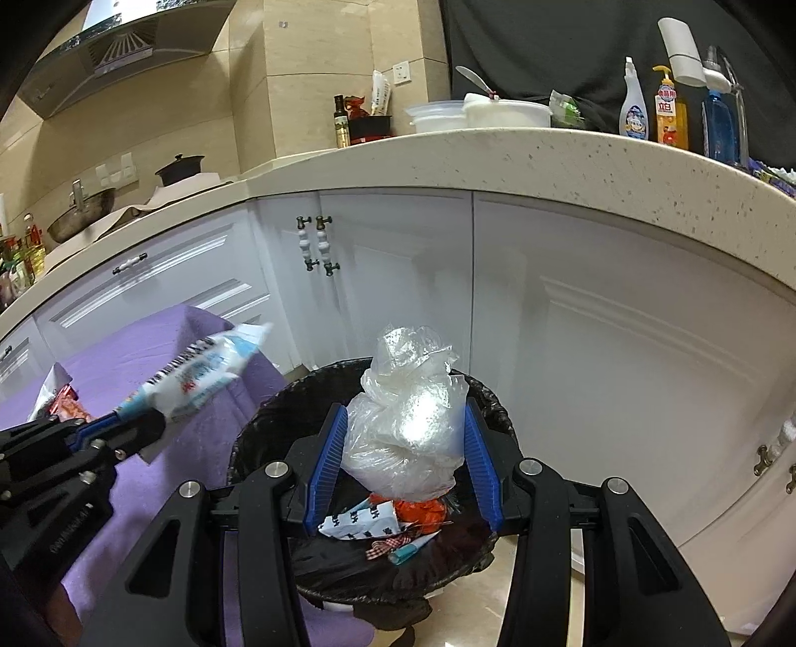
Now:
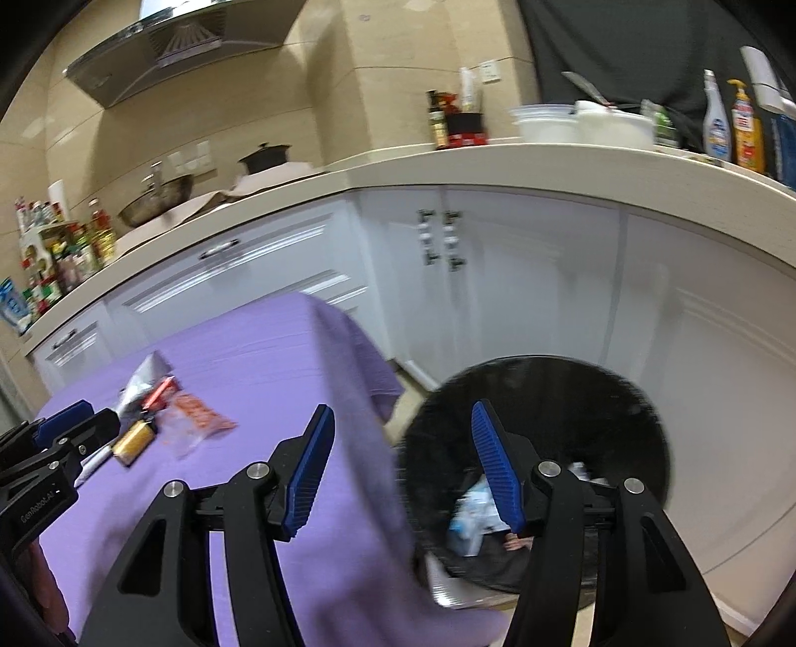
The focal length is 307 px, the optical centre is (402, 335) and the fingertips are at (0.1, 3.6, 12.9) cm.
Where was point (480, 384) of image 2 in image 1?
[323, 386]
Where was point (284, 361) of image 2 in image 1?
[152, 368]
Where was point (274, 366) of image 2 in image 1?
[143, 374]
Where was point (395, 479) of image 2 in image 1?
[227, 479]
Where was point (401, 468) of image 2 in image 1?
[231, 468]
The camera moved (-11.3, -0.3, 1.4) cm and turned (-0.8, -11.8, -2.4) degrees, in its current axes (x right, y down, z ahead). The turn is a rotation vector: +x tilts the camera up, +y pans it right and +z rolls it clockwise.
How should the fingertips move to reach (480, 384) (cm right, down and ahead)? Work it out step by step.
Same point in image 1: (323, 386)
Lens distortion: small
Corrected for the turn = (323, 386) rotated by (0.8, 11.8, 2.4) degrees = (386, 378)
Disparity in x = 386 - 480 = -94 px
Pixels from centre = 386 - 402 = -16 px
Depth = (focal length × move right - pixels from centre × move ahead) / disparity = (307 × (-11.3) - (-16) × 1.4) / (-94) = (-3469.1 - (-22.4)) / (-94) = -3446.7 / (-94) = 36.7 cm
Right of the camera ≈ 9.6 cm
Down from the camera ≈ 6.1 cm
From the fingertips = (right, down, depth) - fingertips = (9.6, 6.1, 36.7) - (0.1, 3.6, 12.9) = (9.5, 2.5, 23.8) cm
Between the fingers? no
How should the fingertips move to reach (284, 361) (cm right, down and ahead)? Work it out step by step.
Same point in image 1: (152, 368)
Lens distortion: too large to triangulate
Depth by eye ≈ 30.5 cm
Right of the camera ≈ -12.4 cm
Down from the camera ≈ 2.7 cm
From the fingertips = (right, down, depth) - fingertips = (-12.4, 2.7, 30.5) - (0.1, 3.6, 12.9) = (-12.5, -0.9, 17.6) cm
Between the fingers? no
